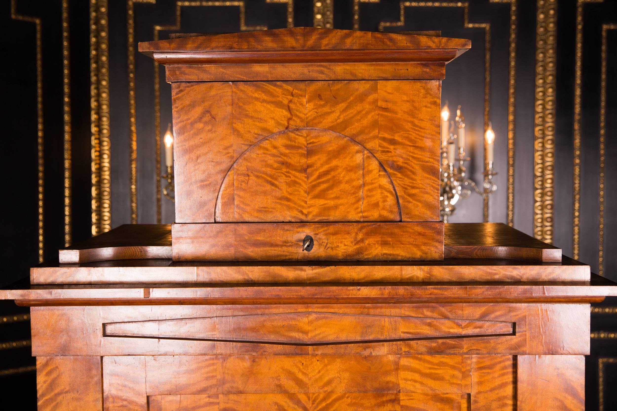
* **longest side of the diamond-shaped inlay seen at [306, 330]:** 0.7 m
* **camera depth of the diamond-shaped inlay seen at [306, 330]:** 1.3 m
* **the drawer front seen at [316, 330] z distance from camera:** 1.3 m
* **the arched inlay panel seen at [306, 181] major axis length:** 0.3 m
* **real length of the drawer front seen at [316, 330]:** 0.9 m
